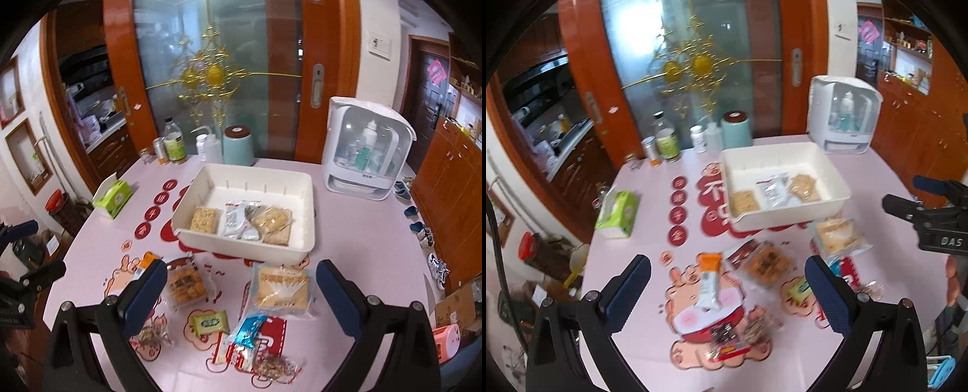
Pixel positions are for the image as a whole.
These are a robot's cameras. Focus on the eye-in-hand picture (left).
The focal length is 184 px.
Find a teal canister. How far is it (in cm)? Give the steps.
Location: (238, 145)
Edge pixels: (223, 145), (253, 145)
Size in the image = 253 - 223 = 30 px
Actual size ≈ 10.1 cm
Distance from the camera = focal length × actual size / size in the image = 184 × 10.1 / 30 = 61.9 cm
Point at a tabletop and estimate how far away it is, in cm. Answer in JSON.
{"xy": [361, 229], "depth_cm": 44.3}
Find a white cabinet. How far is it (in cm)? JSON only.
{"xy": [366, 151], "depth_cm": 42.8}
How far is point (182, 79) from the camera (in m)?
0.542
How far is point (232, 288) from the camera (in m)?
0.368
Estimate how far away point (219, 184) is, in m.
0.576
